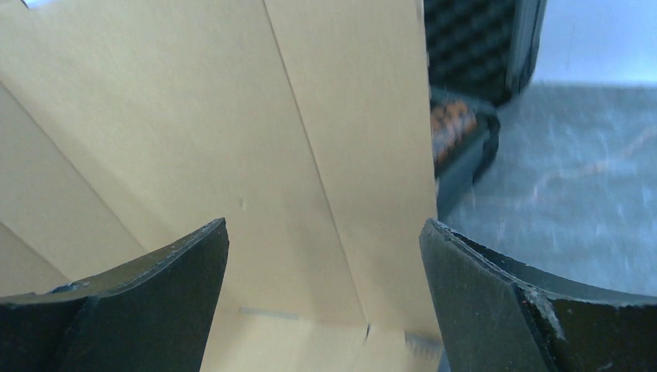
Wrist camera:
1. Someone sees this photo reflected in a mirror. Which half, left or right, should they look at to find the part of the black case at pixel 482,31?
left
2. If you stood behind the camera looking the way it points, which hand would be on the side of the black case at pixel 482,31: right or left?
right
